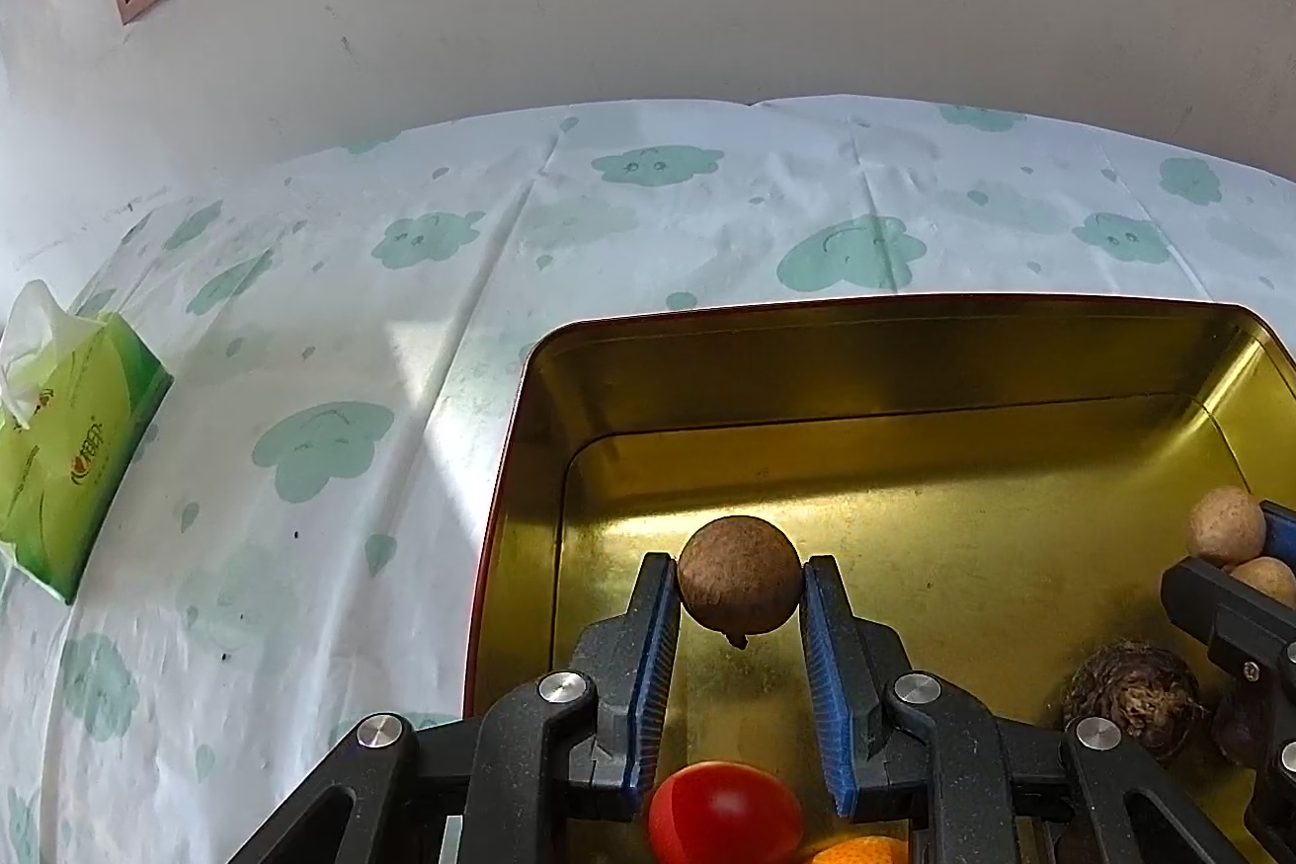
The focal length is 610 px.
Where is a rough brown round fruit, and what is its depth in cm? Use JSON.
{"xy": [741, 581], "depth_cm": 11.0}
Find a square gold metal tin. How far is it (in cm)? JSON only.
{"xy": [999, 464], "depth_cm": 17.9}
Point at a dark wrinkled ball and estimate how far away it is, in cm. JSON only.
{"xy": [1141, 687], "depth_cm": 10.8}
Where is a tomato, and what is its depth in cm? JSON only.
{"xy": [724, 825], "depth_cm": 9.7}
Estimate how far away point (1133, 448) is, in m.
0.180
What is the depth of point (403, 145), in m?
0.340
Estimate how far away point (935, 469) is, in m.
0.178
